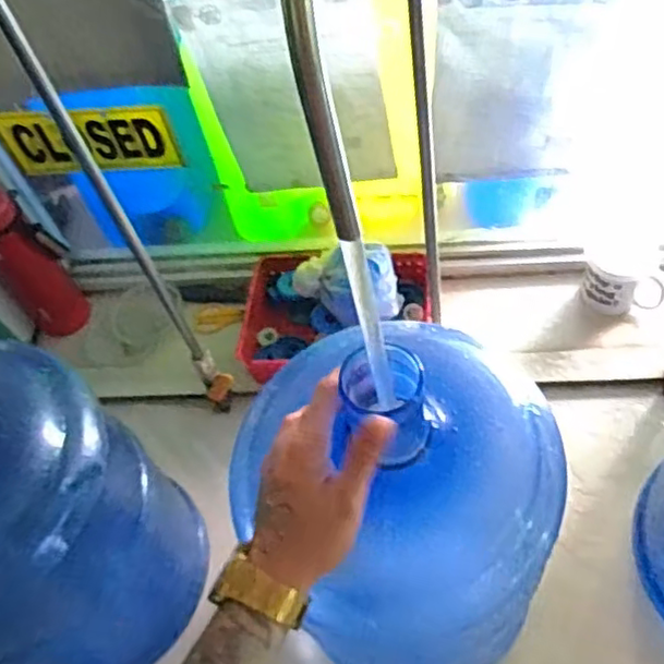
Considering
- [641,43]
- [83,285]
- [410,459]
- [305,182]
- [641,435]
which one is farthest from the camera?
[83,285]

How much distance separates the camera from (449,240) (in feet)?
3.401

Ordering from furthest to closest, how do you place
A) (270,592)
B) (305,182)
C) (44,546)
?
1. (305,182)
2. (44,546)
3. (270,592)

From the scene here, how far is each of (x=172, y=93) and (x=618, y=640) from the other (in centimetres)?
84.2

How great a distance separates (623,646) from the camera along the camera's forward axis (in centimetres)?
76.1

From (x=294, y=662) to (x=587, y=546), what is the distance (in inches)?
14.24

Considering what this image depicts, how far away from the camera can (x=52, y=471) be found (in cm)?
55.7

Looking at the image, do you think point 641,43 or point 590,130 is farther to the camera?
point 590,130

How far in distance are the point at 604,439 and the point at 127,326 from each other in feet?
2.337

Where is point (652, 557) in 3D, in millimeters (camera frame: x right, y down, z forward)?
(357, 250, 748)

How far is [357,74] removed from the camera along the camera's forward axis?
805mm

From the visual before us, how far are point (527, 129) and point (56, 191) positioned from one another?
2.669ft

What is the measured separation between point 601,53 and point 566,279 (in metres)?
0.334

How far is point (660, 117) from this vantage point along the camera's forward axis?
0.840 m

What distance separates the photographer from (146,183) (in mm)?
1096

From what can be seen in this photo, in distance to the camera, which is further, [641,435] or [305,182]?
[305,182]

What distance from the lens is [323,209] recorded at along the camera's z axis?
1126 mm

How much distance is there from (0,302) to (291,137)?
479 mm

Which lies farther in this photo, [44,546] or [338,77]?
[338,77]

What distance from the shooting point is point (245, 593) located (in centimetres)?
43.3

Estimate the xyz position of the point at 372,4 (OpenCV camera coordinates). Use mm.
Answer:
(45, -355, 741)

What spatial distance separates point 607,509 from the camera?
820 mm

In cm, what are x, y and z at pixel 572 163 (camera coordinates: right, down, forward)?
(32.6, -22.9, 90.7)
